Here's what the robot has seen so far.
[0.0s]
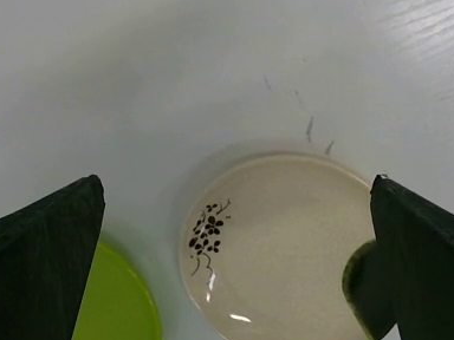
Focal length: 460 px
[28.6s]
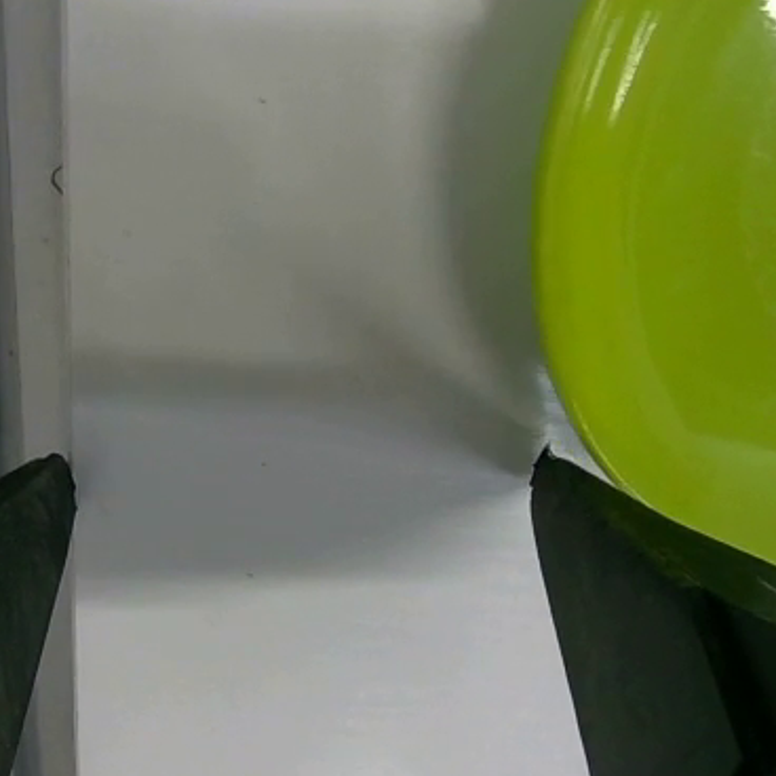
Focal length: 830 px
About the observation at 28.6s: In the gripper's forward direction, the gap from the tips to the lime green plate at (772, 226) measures 19 mm.
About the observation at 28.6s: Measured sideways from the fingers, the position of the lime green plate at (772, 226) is 76 mm to the right.
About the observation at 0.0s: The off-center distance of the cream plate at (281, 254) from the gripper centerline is 25 mm to the right.
